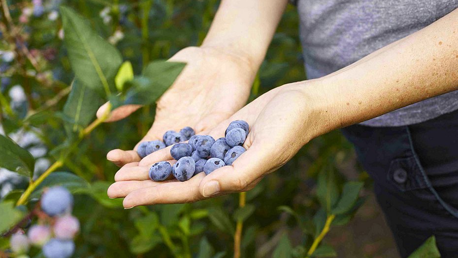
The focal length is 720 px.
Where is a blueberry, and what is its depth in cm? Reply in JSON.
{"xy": [56, 201], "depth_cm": 35.8}
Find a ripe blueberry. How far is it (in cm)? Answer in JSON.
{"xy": [58, 250], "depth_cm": 35.8}
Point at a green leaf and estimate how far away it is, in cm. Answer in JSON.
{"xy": [90, 53], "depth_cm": 40.6}
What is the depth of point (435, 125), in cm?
54.0
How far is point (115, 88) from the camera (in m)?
0.412
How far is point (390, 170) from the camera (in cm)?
55.6
